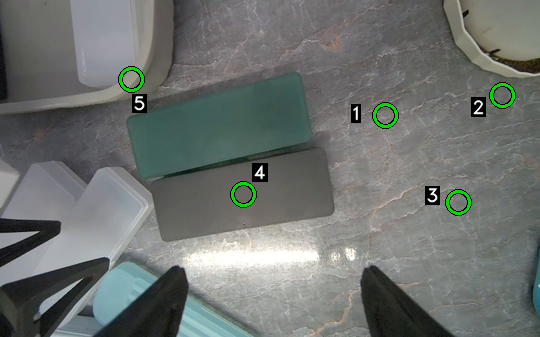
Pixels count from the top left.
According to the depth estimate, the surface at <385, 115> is 21.8 centimeters from the camera.
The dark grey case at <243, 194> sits 21.1 centimeters from the camera.
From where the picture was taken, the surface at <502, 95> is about 20.7 centimeters away.
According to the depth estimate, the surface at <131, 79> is 17.5 centimeters from the camera.
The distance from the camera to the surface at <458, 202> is 22.0 centimeters.
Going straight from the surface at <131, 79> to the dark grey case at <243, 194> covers 14.1 centimeters.
